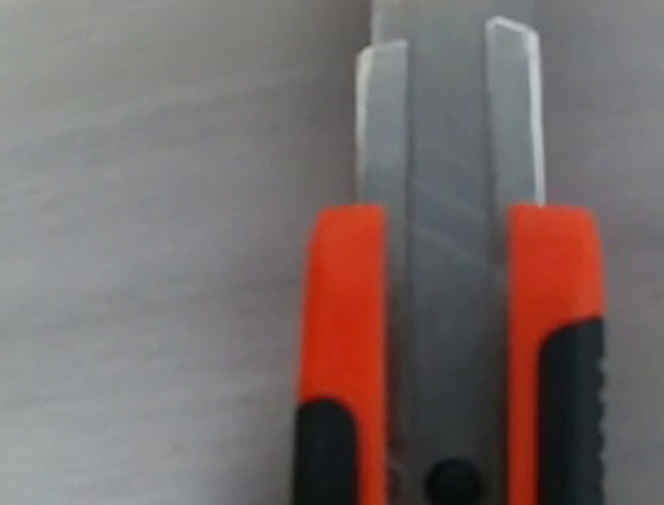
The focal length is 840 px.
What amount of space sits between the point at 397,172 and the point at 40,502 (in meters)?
0.059

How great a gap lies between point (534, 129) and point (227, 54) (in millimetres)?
39

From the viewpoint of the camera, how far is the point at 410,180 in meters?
0.087

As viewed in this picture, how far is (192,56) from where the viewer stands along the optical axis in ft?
0.329

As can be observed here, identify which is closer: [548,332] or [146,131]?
[548,332]

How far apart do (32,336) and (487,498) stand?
0.059 meters

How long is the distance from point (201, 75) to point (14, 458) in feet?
0.172

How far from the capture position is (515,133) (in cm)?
8.7

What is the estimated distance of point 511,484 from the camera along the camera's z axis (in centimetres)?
7.5

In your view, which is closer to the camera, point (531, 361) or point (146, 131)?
point (531, 361)

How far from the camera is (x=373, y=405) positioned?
0.258ft

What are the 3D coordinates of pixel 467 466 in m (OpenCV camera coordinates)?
(0.013, 0.021, 0.079)

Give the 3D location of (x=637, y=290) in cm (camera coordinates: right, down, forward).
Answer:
(3.4, 0.4, 8.9)

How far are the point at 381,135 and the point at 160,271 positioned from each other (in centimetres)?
3.0

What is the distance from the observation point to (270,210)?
9.6 cm

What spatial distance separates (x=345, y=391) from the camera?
3.13 inches

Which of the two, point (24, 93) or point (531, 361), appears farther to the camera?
point (24, 93)

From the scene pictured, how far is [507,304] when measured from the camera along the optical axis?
0.272ft

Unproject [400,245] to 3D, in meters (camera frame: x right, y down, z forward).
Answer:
(0.007, -0.001, 0.085)

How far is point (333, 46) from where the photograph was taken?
98mm

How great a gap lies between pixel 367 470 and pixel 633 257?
0.039 m
